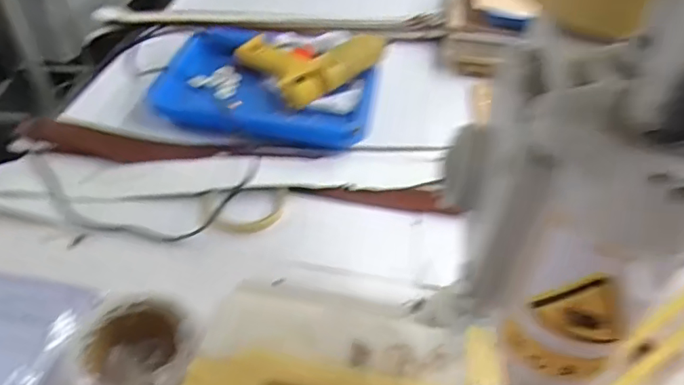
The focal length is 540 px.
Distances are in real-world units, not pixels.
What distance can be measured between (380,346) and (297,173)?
0.829 feet

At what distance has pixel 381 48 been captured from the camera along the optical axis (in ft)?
2.429

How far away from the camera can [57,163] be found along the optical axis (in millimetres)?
601

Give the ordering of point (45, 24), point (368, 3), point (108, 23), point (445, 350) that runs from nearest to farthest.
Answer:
point (445, 350), point (108, 23), point (368, 3), point (45, 24)

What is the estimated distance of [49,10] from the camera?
1673 mm

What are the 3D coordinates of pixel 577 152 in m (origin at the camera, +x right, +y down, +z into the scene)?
(0.084, -0.014, 0.190)

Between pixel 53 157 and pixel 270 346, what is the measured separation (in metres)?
0.368

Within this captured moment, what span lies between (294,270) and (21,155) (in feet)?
1.102

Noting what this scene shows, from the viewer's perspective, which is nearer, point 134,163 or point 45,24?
point 134,163

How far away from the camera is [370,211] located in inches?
24.43

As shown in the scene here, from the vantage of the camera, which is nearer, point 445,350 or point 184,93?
point 445,350

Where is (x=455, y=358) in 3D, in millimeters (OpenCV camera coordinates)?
(87, 128, 412)

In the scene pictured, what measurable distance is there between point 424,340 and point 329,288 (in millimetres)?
142

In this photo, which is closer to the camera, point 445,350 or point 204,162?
point 445,350

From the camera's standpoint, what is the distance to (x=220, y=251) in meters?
0.561

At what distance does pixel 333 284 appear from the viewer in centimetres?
55.4

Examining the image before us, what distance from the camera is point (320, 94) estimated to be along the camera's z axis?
70.3 centimetres

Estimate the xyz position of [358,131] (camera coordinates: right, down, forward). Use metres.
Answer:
(0.020, -0.076, 0.677)

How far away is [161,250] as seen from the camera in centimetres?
54.8

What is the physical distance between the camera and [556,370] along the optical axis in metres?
0.242

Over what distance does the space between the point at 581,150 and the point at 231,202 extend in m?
0.441

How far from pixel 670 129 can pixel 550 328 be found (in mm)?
99

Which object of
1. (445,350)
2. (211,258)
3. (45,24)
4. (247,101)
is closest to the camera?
(445,350)
